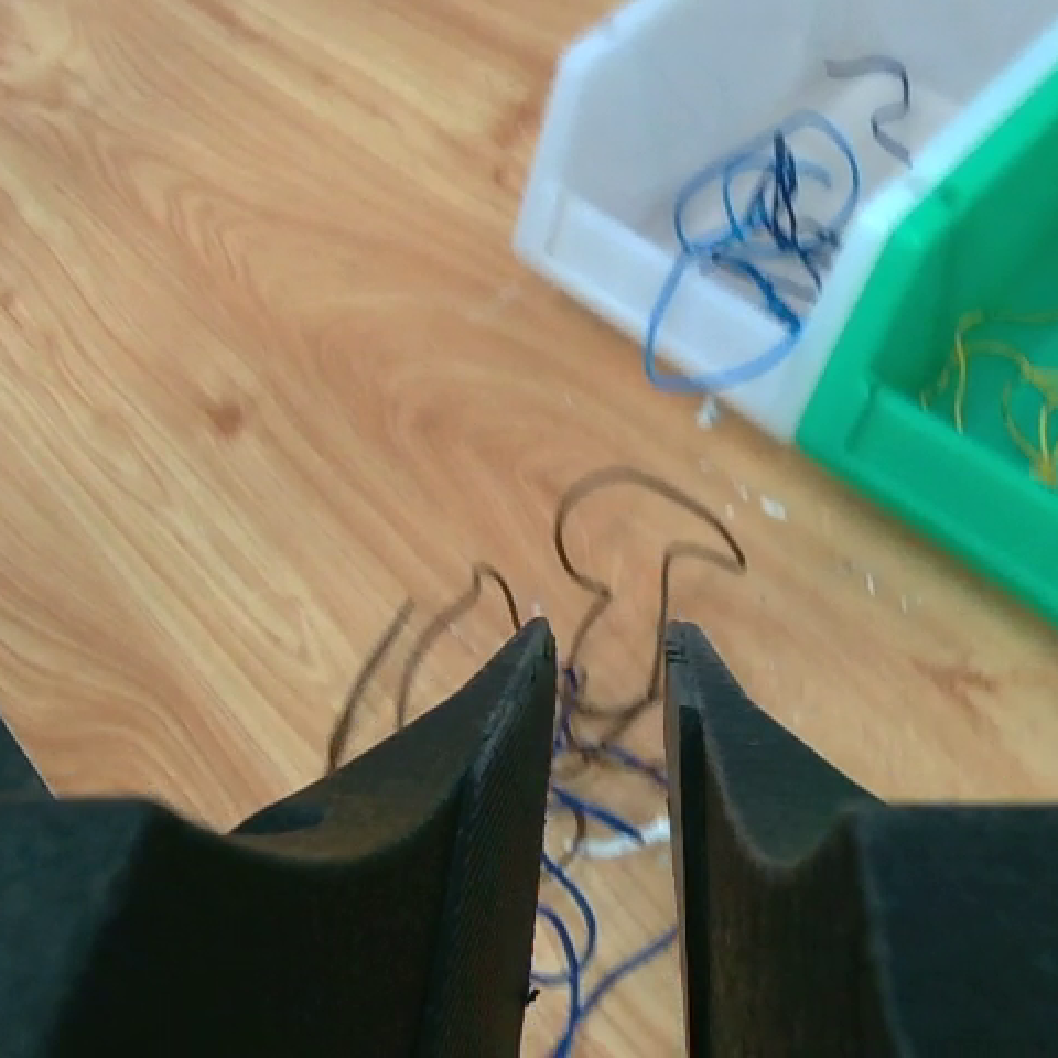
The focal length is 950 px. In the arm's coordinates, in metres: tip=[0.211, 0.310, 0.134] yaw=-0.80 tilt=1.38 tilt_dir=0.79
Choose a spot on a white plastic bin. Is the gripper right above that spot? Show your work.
White plastic bin: at (688, 76)
Spot straight below the gripper: (688, 816)
Offset right in the picture ≈ 0.009 m
Offset up in the picture ≈ 0.234 m
Picture right, in the arm's axes = (cos(yaw), sin(yaw)) = (cos(-0.80), sin(-0.80)) = (0.697, -0.717)
Picture up, in the arm's axes = (-sin(yaw), cos(yaw)) = (0.717, 0.697)
Move = offset right * picture right + offset up * picture up = 0.009 * (0.697, -0.717) + 0.234 * (0.717, 0.697) = (0.174, 0.157) m
Target = tip + move = (0.211, 0.310) + (0.174, 0.157) = (0.385, 0.467) m
Length of the move = sqrt(0.174^2 + 0.157^2) = 0.234 m
Lined up (within 0.02 m)? 0.234 >= 0.02, so no
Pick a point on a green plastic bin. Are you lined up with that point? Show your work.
Green plastic bin: at (1019, 241)
Spot straight below the gripper: (688, 816)
Offset right in the picture ≈ 0.107 m
Offset up in the picture ≈ 0.159 m
Picture right, in the arm's axes = (cos(yaw), sin(yaw)) = (cos(-0.80), sin(-0.80)) = (0.697, -0.717)
Picture up, in the arm's axes = (-sin(yaw), cos(yaw)) = (0.717, 0.697)
Move = offset right * picture right + offset up * picture up = 0.107 * (0.697, -0.717) + 0.159 * (0.717, 0.697) = (0.189, 0.034) m
Target = tip + move = (0.211, 0.310) + (0.189, 0.034) = (0.400, 0.344) m
Length of the move = sqrt(0.189^2 + 0.034^2) = 0.192 m
Lined up (within 0.02 m)? 0.192 >= 0.02, so no
